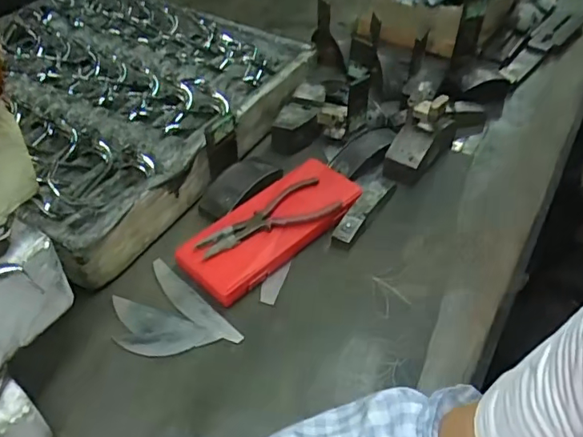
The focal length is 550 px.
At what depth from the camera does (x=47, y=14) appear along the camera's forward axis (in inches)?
37.80

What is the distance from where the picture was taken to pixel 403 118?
90.5cm

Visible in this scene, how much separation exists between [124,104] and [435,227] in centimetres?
48.2

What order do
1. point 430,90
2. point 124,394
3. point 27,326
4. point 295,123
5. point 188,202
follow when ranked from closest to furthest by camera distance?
1. point 27,326
2. point 124,394
3. point 188,202
4. point 295,123
5. point 430,90

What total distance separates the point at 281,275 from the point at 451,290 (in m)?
0.203

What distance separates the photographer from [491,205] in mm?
853

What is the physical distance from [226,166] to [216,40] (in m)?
0.294

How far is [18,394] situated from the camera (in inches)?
18.17

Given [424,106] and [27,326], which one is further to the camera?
[424,106]

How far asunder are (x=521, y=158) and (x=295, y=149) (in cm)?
37.8

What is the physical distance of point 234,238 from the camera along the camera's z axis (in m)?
0.668

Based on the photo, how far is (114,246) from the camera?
64.4 cm

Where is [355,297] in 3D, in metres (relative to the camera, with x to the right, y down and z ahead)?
(0.076, 0.094, 0.659)

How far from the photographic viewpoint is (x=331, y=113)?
2.785 ft

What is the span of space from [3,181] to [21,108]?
0.480 meters

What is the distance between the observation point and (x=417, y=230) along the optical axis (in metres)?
0.749

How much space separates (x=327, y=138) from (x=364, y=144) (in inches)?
2.29

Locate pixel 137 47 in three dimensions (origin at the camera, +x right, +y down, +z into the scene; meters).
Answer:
(-0.254, -0.282, 0.894)

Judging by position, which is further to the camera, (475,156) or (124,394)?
(475,156)

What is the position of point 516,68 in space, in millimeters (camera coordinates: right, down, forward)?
(434, -291, 1078)

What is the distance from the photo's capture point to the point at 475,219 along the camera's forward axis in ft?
2.674

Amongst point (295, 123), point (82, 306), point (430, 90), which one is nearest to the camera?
point (82, 306)
